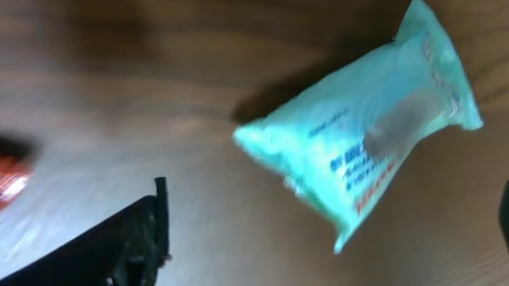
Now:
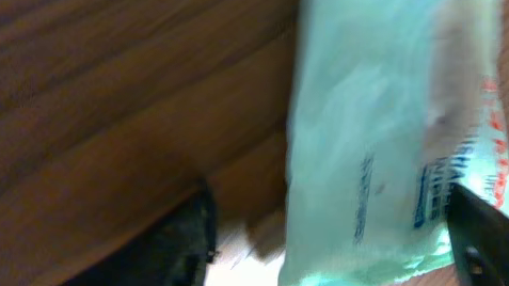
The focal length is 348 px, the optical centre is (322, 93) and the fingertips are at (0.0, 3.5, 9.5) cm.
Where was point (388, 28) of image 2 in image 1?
[395, 80]
